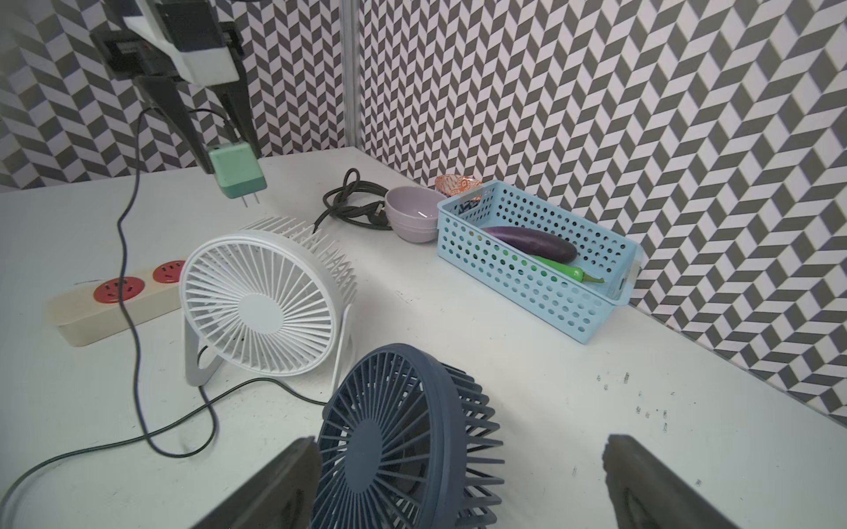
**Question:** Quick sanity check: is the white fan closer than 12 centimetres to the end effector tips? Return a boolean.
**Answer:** False

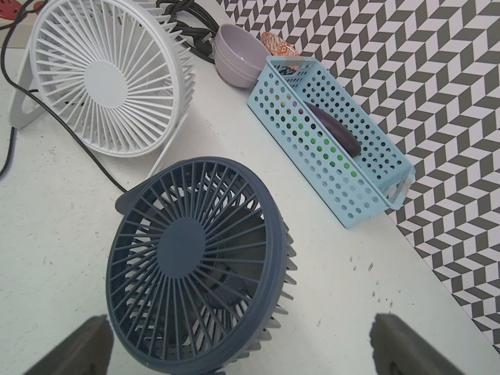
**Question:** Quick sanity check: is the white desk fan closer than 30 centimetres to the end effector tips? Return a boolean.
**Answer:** True

